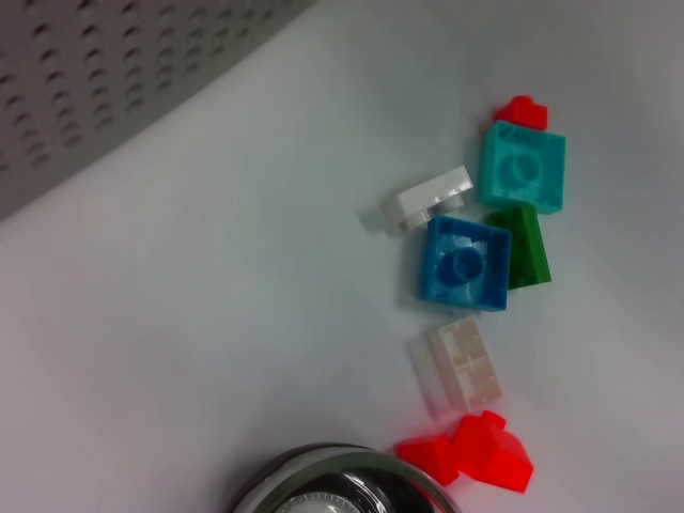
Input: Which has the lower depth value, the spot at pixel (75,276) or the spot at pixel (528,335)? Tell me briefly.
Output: the spot at pixel (75,276)
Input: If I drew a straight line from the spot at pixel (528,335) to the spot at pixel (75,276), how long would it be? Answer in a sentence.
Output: It's about 168 millimeters.
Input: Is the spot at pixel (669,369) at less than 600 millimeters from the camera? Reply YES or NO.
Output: YES
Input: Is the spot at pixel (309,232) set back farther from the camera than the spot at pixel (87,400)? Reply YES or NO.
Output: YES
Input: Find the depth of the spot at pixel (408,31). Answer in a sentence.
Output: I'd say 264 millimeters.
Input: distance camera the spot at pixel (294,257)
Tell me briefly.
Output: Roughly 235 millimeters from the viewpoint.
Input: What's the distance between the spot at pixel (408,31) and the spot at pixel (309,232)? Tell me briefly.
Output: About 95 millimeters, straight-line.
